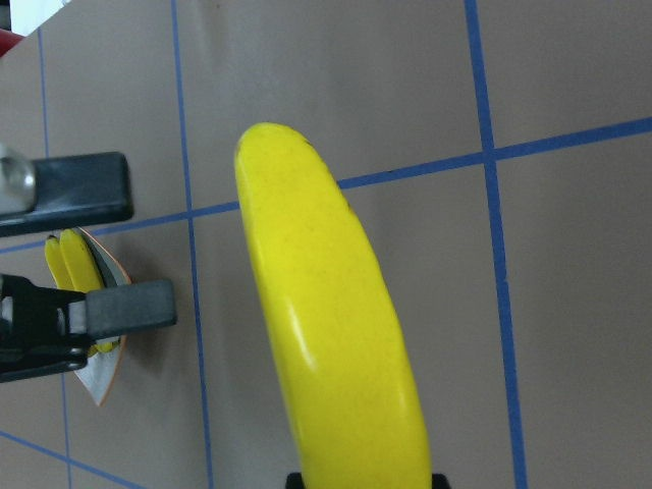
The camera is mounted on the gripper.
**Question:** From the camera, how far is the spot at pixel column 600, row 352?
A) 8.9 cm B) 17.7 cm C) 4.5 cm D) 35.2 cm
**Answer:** D) 35.2 cm

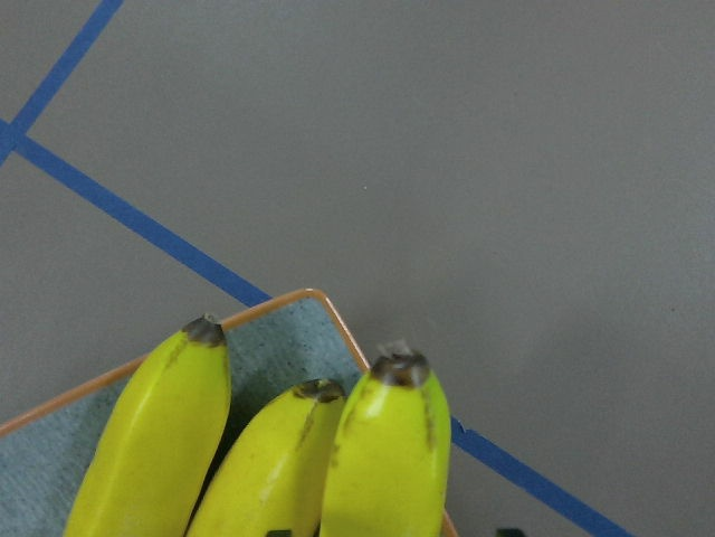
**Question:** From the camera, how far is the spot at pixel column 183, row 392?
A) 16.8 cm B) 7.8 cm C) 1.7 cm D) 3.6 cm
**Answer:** A) 16.8 cm

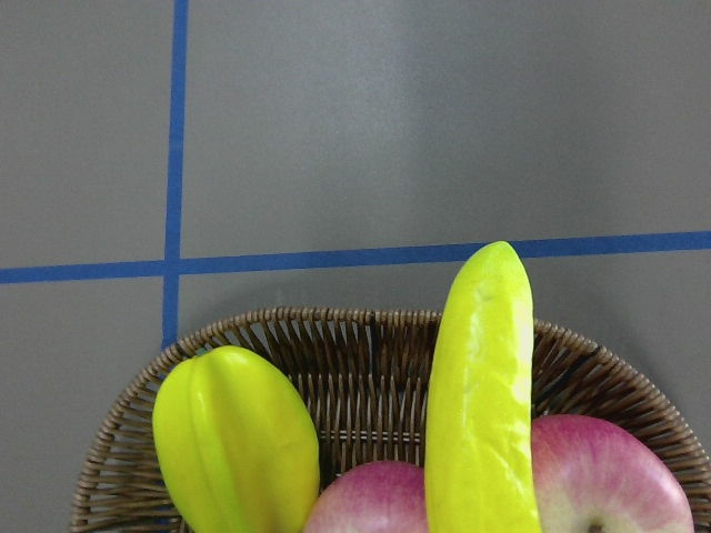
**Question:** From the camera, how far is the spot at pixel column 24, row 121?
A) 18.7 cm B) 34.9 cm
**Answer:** B) 34.9 cm

